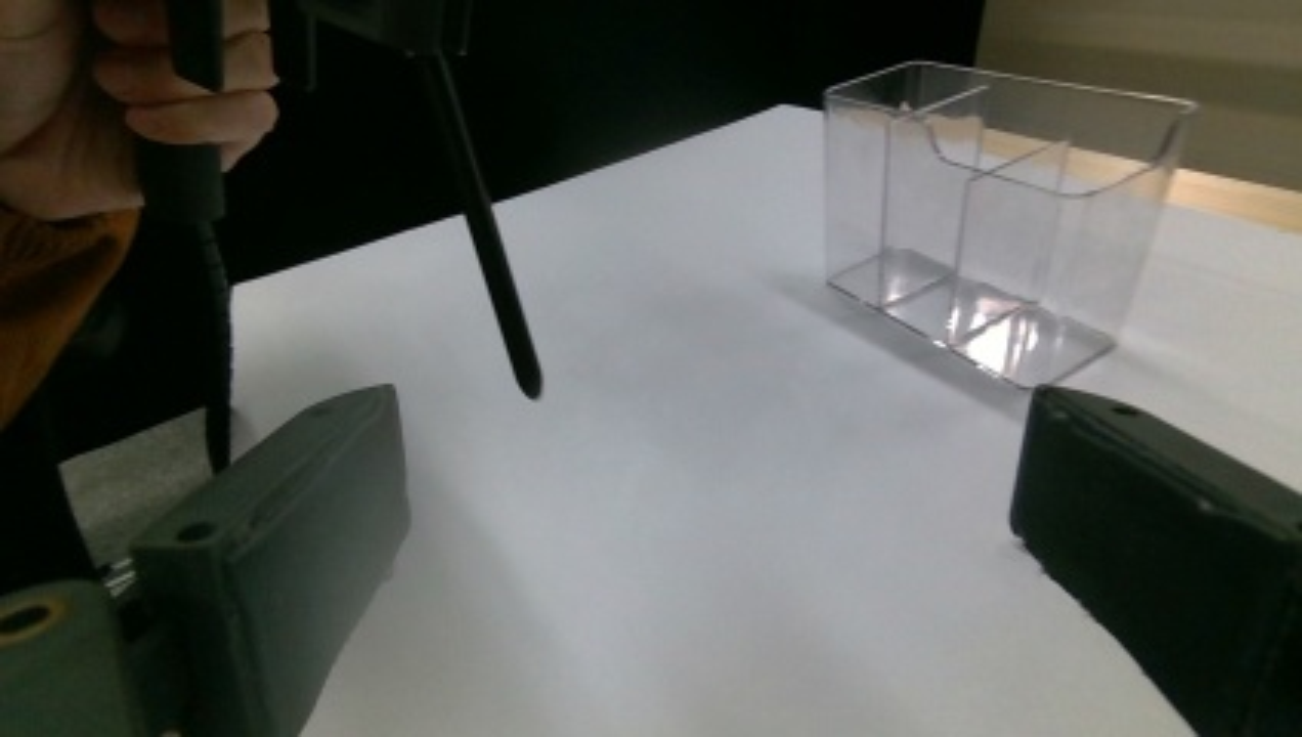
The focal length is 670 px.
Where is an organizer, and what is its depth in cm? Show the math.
Pixel: (1002, 173)
Opposite edges: (827, 202), (1146, 249)
Size in the image = √((1146 - 827)² + (249 - 202)²) = 322 px
Actual size ≈ 13.0 cm
Depth = focal length × actual size / size in the image = 670 × 13.0 / 322 = 27.0 cm
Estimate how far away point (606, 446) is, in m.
0.28
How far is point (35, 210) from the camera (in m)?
0.22
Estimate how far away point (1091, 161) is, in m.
0.26
